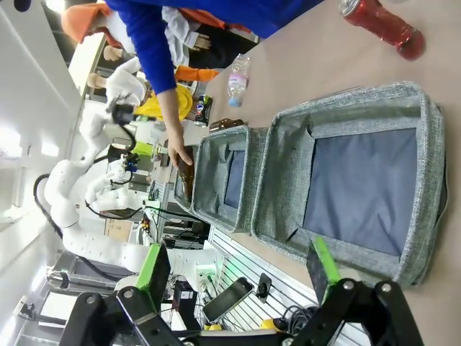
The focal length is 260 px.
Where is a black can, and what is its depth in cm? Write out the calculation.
Location: (205, 101)
Endpoints: (200, 126), (206, 95)
Apparent size = sqrt((206 - 200)^2 + (126 - 95)^2) = 32 px
Real size: about 13.4 cm
Depth = focal length * real size / apparent size = 260 * 13.4 / 32 = 108.9 cm
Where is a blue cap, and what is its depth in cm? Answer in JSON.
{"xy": [234, 102], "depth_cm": 78.3}
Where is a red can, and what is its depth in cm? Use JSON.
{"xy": [369, 14], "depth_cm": 23.6}
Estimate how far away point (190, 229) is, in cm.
271.4
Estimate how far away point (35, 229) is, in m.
3.31
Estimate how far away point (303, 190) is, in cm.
44.9
